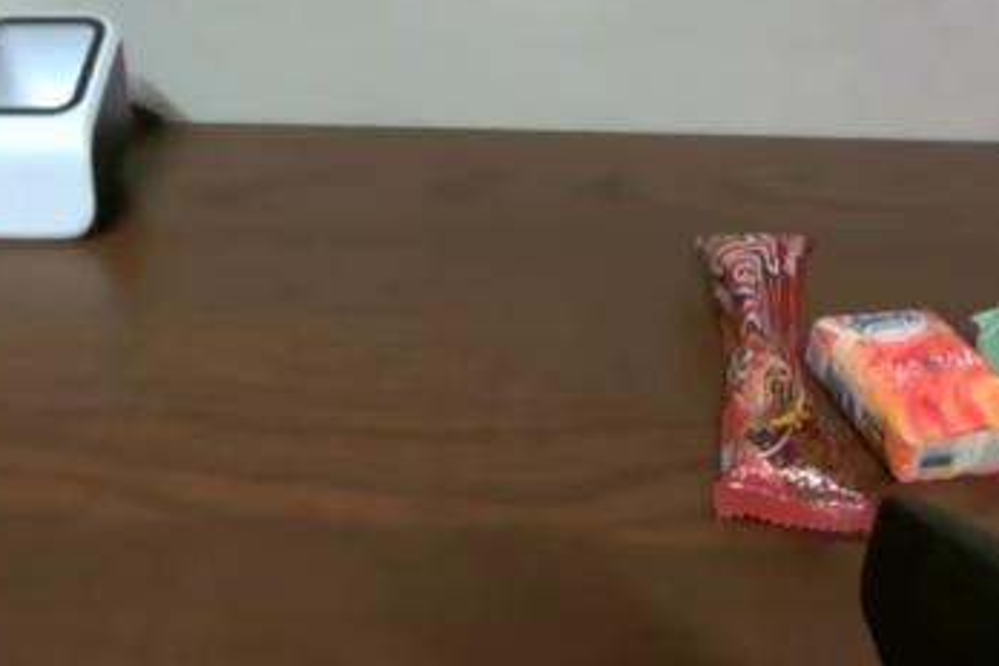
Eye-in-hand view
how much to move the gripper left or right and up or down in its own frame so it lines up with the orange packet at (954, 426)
20.5 centimeters right; 11.6 centimeters down
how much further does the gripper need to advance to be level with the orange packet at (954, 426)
20.2 centimeters
